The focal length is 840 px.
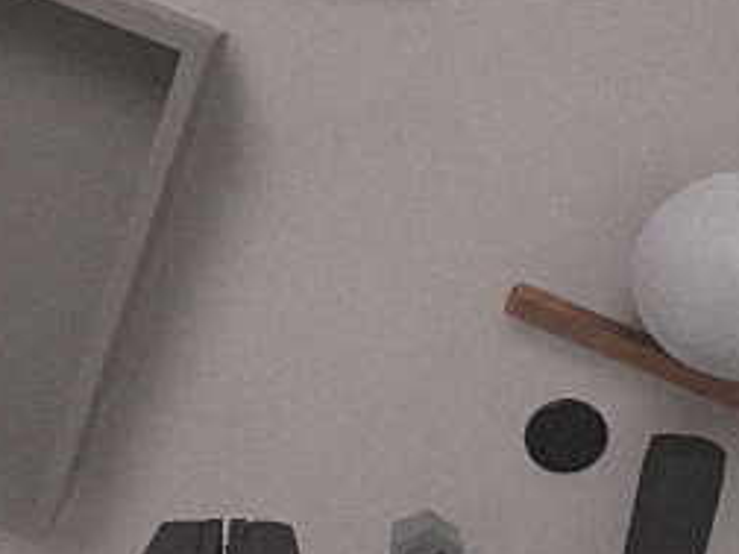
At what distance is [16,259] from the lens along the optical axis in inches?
7.10

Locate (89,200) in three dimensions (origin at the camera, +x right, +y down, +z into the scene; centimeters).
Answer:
(-6.1, -1.7, 17.7)

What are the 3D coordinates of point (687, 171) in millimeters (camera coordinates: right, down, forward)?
(65, -22, 181)

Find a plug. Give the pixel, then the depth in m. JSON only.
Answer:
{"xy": [670, 532], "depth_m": 0.194}

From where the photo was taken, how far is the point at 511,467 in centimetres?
20.3

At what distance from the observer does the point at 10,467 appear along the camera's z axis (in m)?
0.194

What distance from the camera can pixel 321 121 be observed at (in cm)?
17.6

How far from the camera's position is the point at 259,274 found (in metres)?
0.186

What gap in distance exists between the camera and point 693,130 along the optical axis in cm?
17.9

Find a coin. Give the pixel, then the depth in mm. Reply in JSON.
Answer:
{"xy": [567, 435], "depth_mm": 198}

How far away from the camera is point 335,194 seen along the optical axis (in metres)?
0.181

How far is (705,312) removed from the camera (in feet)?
0.503
